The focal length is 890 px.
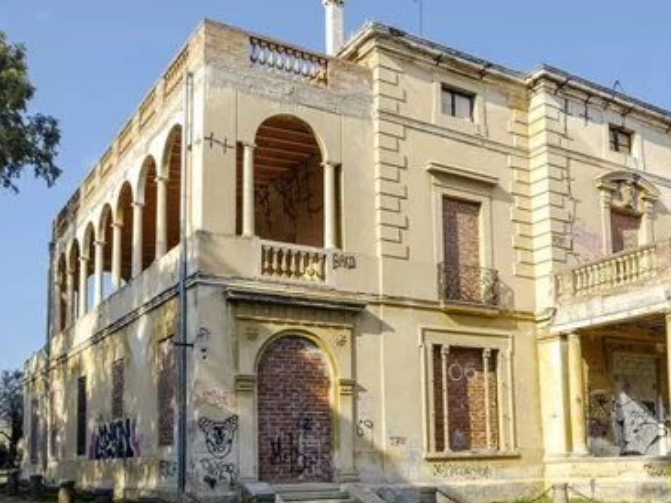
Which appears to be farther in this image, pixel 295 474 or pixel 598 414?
pixel 598 414

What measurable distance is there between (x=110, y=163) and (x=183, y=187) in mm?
8434

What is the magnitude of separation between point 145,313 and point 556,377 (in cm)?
1018

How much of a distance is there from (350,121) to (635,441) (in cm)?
1139

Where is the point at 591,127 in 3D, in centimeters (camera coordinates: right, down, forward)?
(713, -348, 2453)

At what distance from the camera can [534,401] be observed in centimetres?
2239

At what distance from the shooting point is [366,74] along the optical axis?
2153 cm

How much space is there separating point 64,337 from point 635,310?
19706 millimetres

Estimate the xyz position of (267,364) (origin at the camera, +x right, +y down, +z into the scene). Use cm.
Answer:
(-139, 235, 1870)

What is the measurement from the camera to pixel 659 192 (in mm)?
25360

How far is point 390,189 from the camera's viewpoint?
2107 cm

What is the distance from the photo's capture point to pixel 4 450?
57850 mm

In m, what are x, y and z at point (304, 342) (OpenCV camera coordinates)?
(-0.66, 1.95, 19.20)

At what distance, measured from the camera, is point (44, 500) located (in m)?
25.5

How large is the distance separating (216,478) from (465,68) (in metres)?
11.9

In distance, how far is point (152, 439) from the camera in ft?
67.3

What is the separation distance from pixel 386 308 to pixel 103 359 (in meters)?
9.51

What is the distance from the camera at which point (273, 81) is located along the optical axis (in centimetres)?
2011

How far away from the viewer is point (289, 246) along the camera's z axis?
19592mm

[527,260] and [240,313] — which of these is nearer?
[240,313]

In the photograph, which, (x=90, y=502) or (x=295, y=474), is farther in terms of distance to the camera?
(x=90, y=502)
